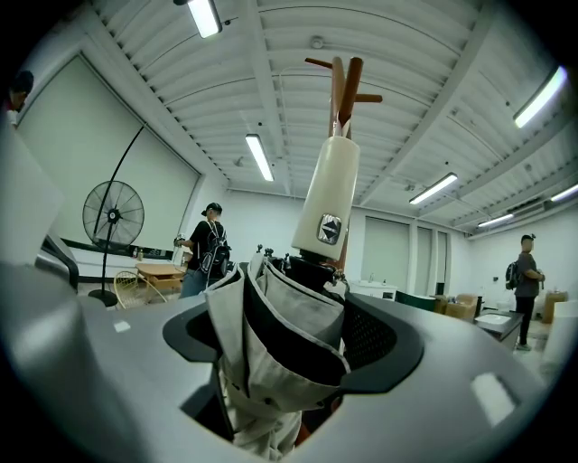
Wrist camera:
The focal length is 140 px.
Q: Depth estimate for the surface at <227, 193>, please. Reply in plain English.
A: Its depth is about 382 cm.
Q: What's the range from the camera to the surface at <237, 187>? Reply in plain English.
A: It's roughly 373 cm from the lens.
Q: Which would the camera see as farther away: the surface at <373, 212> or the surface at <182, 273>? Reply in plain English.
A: The farther one is the surface at <373, 212>.
